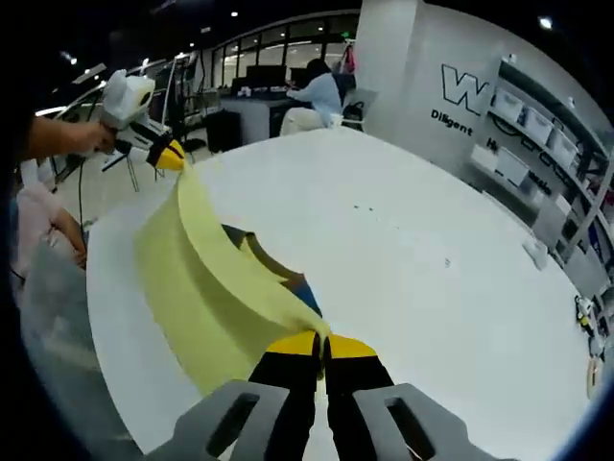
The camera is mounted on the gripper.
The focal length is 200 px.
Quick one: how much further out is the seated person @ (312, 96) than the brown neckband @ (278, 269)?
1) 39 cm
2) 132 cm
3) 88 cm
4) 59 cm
2
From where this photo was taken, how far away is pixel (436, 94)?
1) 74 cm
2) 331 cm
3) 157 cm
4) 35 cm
3
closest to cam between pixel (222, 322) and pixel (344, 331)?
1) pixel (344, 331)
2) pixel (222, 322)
2
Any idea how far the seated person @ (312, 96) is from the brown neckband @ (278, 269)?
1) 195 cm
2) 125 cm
1
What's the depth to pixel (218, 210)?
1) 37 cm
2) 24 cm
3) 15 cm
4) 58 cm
1
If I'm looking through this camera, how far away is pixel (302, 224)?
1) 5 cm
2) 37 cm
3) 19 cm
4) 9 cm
2
